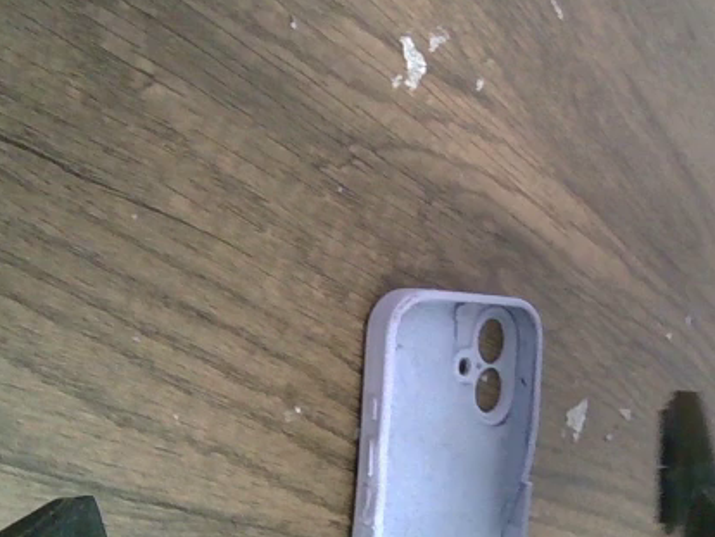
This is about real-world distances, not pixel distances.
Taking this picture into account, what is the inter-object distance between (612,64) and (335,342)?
188 millimetres

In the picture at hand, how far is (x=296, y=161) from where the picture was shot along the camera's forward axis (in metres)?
0.19

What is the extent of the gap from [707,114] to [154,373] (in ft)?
1.07

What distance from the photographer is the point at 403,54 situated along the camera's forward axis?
0.21m

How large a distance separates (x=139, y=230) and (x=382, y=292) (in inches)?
3.09

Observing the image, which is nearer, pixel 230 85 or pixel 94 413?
pixel 94 413

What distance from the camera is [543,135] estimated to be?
0.26 meters

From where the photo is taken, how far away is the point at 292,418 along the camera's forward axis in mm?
189

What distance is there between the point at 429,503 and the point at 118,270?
126 mm

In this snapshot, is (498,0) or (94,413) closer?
(94,413)

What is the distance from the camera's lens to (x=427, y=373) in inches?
8.59

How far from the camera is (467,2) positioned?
0.23m

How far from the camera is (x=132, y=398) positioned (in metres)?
0.16

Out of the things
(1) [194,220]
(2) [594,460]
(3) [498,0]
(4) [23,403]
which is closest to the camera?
(4) [23,403]

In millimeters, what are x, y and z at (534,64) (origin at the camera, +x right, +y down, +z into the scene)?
(68, -78, 256)

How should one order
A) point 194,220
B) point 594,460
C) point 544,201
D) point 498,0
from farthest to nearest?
point 594,460
point 544,201
point 498,0
point 194,220

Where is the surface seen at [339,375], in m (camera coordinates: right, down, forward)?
(-0.005, 0.032, 0.199)

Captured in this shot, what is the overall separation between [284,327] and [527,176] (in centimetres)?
12.0

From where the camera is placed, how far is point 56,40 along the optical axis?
0.484ft

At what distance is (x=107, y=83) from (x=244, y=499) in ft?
0.36

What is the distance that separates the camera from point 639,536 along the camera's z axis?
0.32 meters

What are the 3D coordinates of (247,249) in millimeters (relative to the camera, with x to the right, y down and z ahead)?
(-28, -5, 178)
